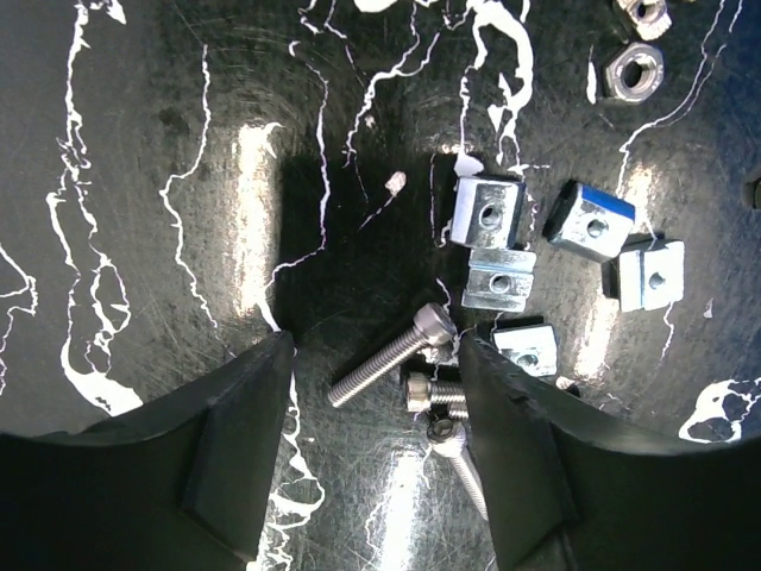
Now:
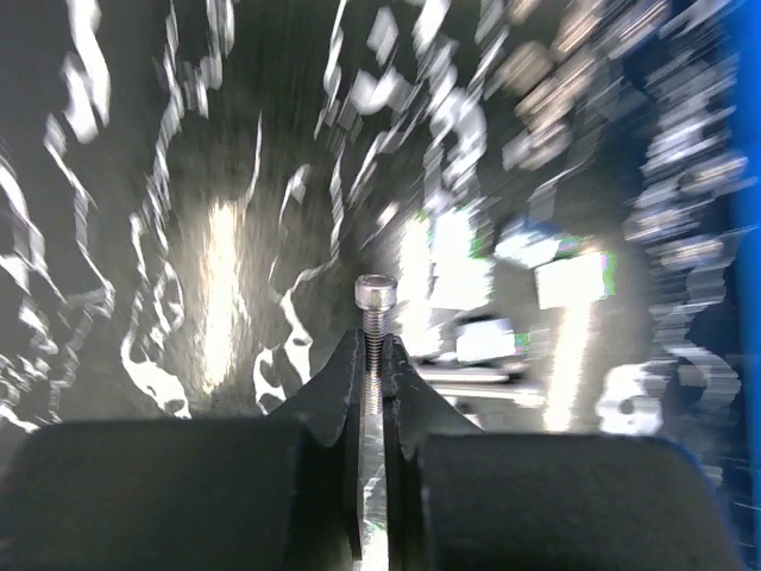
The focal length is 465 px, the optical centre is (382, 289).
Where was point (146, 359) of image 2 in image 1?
[93, 370]
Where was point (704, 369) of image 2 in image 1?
out of view
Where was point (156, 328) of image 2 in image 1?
[100, 334]
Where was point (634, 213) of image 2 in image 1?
out of view
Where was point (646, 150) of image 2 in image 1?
out of view
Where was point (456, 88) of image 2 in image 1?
out of view
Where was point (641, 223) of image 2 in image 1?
out of view
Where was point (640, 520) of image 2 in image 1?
on the gripper
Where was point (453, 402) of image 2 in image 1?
moved
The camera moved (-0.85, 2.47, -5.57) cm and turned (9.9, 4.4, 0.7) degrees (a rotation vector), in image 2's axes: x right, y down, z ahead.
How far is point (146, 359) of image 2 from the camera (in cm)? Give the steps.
Same point in image 1: (93, 370)
Lens distortion: small
Without the rotation = (93, 370) rotated by (-9.9, -4.4, -0.7) degrees = (26, 468)
Disparity in x = 26 - 146 = -120 px
Pixels from centre = 26 - 382 = -356 px
Depth = (focal length * move right - pixels from centre * move ahead) / disparity = (465 * (-0.85) - (-356) * (-5.57)) / (-120) = (-395.25 - 1982.92) / (-120) = -2378.17 / (-120) = 19.8 cm
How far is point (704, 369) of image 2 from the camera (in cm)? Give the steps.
Same point in image 1: out of view, so can't triangulate
Depth ~ 22.5 cm
